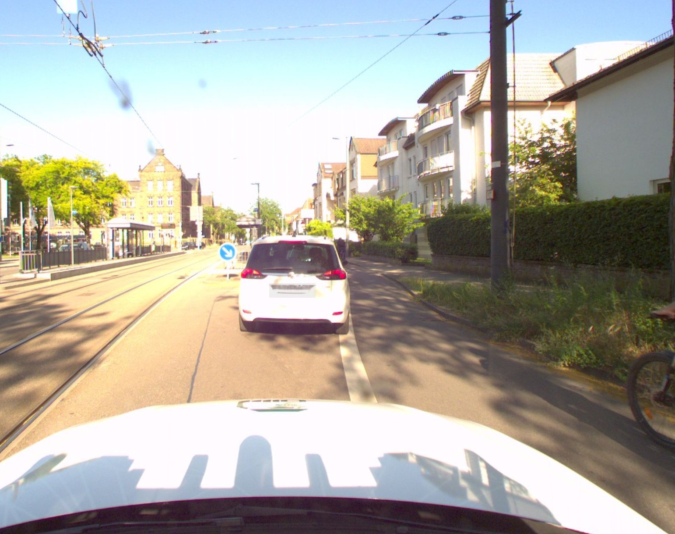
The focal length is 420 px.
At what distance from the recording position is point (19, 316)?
8.23 meters

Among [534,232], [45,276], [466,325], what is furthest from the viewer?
[45,276]

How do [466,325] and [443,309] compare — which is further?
[443,309]

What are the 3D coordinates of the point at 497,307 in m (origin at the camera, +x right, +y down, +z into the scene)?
(2.74, 0.68, 8.20)

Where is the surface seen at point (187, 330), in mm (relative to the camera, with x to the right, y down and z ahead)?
(-2631, 1089, 7157)

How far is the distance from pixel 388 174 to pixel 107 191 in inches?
1466

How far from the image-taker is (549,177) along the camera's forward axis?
18.8 m

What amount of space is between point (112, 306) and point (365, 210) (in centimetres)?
2342

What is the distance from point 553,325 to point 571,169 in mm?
15729

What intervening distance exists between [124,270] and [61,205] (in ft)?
103

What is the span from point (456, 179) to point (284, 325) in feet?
71.8

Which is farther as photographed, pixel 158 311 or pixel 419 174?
pixel 419 174

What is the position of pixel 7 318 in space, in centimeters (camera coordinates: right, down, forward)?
(-688, 109, 792)

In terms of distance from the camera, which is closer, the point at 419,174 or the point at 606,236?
the point at 606,236

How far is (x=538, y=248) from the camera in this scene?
1316 centimetres

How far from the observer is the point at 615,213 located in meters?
10.6

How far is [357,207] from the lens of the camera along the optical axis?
3456 cm

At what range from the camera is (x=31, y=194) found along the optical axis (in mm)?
45733

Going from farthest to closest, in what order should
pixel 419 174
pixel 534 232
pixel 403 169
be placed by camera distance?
1. pixel 403 169
2. pixel 419 174
3. pixel 534 232

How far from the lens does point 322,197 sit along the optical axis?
67.2m

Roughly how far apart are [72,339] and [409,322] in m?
5.99

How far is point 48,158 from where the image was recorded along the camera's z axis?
51645 millimetres

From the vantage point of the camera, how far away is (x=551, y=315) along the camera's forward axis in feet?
21.2
